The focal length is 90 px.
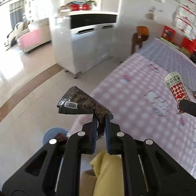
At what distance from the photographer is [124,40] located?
126.7 centimetres

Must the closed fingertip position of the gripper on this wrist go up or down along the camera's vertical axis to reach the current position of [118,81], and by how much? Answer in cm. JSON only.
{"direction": "up", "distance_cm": 7.1}

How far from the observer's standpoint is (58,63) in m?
1.371

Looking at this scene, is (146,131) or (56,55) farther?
(56,55)

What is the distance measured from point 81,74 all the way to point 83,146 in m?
1.296

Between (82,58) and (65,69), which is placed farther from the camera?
(65,69)

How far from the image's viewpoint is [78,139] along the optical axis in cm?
6.9

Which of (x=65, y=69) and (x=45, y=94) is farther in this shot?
(x=65, y=69)

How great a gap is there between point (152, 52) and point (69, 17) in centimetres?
75.5

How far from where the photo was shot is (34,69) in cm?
135.6

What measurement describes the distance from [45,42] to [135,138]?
279.5cm

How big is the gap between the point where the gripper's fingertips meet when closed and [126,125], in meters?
0.070

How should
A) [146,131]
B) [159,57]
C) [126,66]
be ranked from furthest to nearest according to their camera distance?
[159,57] → [126,66] → [146,131]

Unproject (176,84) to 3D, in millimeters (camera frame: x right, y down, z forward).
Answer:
(132, -21, 115)

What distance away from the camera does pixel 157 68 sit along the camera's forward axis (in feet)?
0.994

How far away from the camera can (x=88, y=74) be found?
1.294m

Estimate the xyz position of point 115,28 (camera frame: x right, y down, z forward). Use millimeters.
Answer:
(266, -1098, 1158)

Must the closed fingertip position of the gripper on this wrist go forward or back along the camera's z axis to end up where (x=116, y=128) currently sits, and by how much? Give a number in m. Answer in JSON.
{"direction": "back", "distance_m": 0.043}

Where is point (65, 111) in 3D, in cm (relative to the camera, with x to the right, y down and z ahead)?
(-4.7, 2.1, 12.9)

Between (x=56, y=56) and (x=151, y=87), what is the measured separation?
4.772ft

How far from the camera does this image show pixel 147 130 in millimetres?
166

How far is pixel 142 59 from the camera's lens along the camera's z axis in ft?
1.084

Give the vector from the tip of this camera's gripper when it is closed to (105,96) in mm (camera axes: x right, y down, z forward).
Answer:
(13, -32, 75)

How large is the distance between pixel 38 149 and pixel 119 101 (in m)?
0.928

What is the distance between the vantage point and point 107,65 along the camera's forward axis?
1.458 metres

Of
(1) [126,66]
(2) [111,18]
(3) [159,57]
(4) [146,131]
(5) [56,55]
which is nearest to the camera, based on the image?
(4) [146,131]

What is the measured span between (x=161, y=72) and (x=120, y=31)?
52.82 inches
